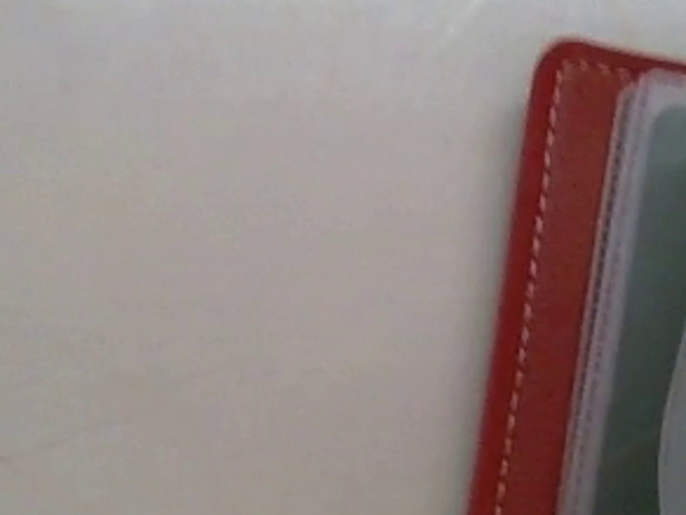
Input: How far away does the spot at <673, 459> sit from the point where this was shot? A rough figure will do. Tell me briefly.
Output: About 119 mm from the camera.
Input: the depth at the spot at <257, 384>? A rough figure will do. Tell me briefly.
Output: The camera is 130 mm from the spot at <257, 384>.
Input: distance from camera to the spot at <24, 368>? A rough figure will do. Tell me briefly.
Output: It's roughly 132 mm from the lens.
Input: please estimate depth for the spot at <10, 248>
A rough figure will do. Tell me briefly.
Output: 136 mm from the camera.
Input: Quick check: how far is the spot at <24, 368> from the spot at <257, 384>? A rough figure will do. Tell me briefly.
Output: Straight line: 34 mm.
